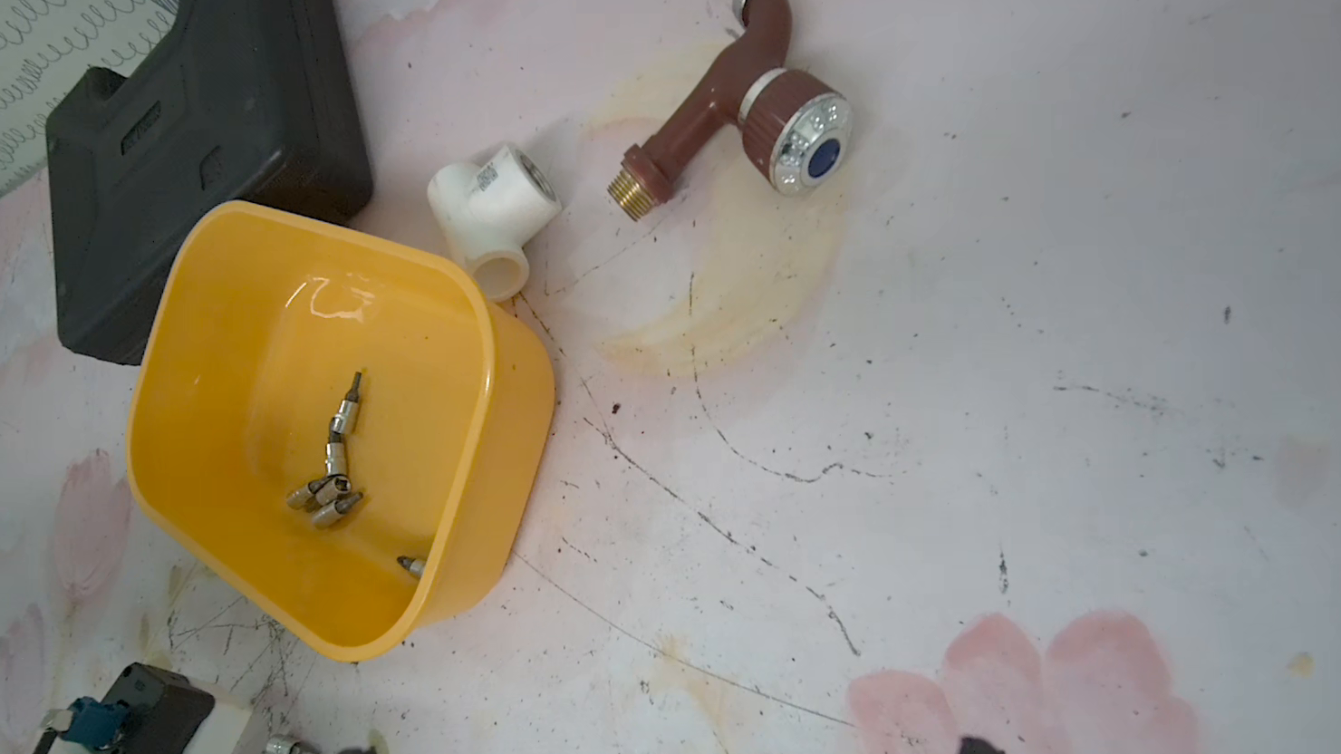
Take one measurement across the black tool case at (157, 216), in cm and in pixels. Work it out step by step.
Physical span ~ 26.4 cm
Edges: (58, 334), (334, 10)
Apparent span = sqrt((334 - 58)**2 + (334 - 10)**2) = 426 px
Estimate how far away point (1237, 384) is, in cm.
19.2
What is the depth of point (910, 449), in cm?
23.0
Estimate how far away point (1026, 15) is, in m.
0.23
